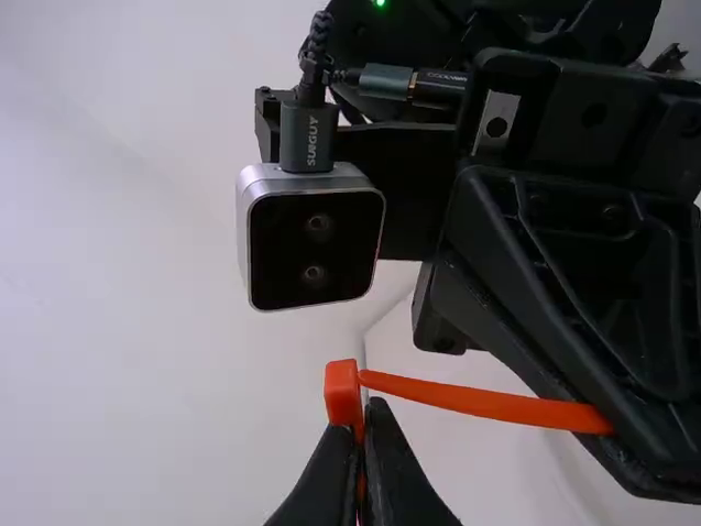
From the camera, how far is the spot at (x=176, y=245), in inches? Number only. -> 30.9
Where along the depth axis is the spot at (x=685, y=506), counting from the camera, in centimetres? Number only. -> 34.0
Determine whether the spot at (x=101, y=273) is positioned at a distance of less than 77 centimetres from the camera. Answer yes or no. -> Yes
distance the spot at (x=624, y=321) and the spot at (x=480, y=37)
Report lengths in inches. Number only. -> 5.9
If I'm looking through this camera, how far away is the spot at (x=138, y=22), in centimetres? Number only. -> 80.2
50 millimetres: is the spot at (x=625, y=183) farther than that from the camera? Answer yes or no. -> Yes
